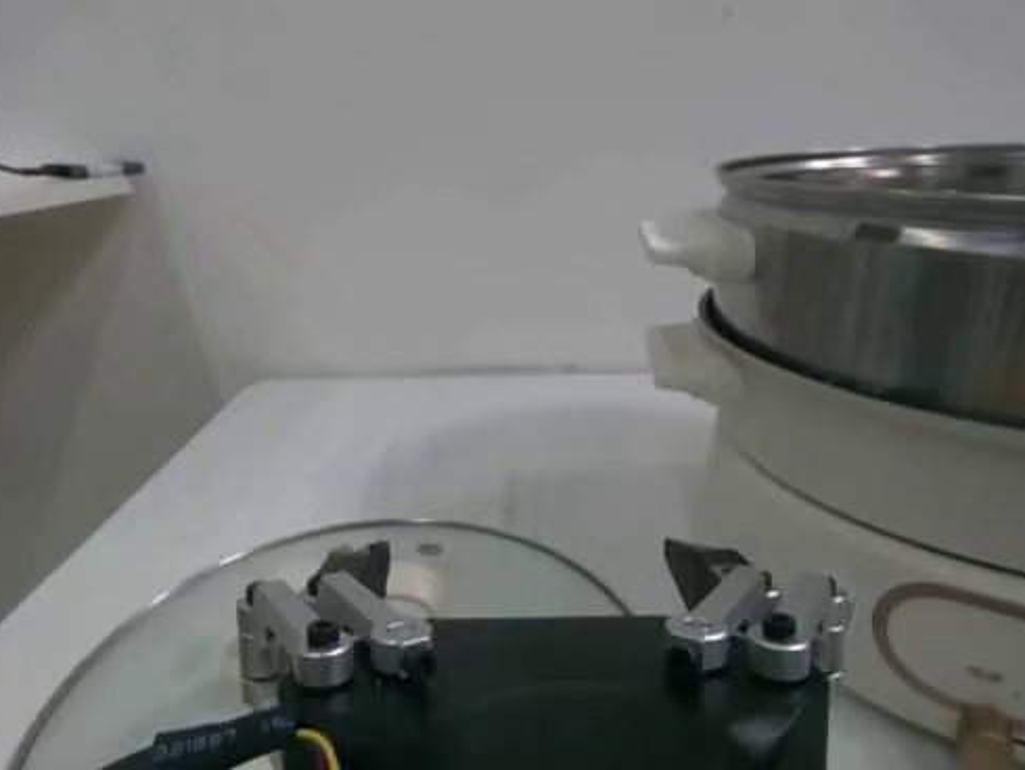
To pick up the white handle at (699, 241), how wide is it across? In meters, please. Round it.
0.05 m

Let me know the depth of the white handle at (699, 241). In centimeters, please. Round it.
31 cm

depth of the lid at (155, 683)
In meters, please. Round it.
0.33 m

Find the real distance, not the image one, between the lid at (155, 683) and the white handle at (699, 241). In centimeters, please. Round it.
33 cm

